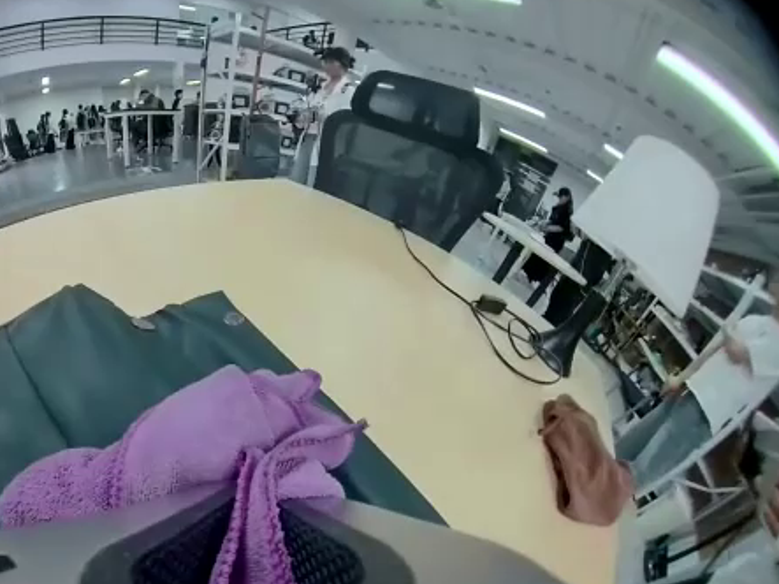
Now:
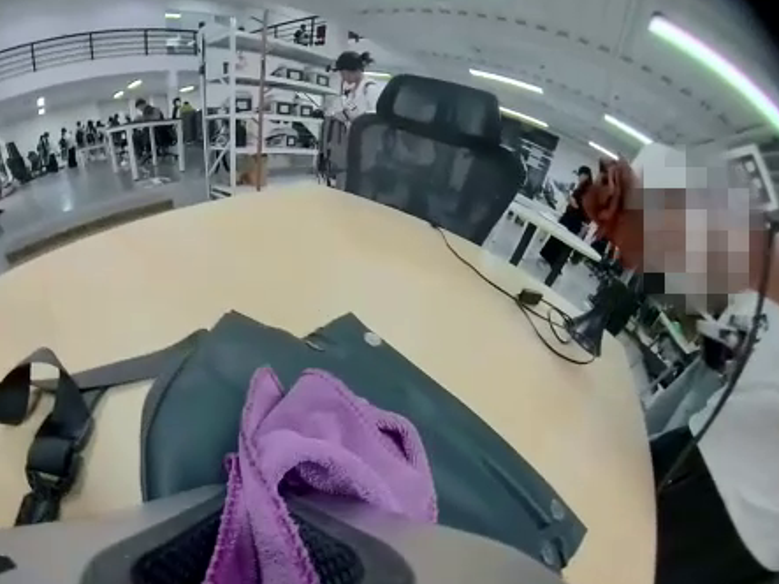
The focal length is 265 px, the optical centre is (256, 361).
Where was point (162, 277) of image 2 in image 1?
[70, 257]
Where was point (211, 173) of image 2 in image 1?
[203, 166]
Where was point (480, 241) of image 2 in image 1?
[449, 248]
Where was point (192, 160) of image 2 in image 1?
[187, 153]
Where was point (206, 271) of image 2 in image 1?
[114, 254]
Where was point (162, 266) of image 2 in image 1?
[76, 247]
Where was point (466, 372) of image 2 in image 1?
[379, 385]
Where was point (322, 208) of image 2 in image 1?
[278, 201]
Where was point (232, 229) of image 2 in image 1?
[167, 214]
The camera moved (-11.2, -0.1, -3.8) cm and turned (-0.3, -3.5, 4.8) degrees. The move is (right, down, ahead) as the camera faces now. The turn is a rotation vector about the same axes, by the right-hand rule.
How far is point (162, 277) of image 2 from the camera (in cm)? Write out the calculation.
Match in image 1: (70, 257)
Lens distortion: too large to triangulate
Depth ≈ 35.7 cm
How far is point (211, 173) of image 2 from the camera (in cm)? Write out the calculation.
Match in image 1: (203, 166)
Lens distortion: too large to triangulate
Depth ≈ 290.5 cm
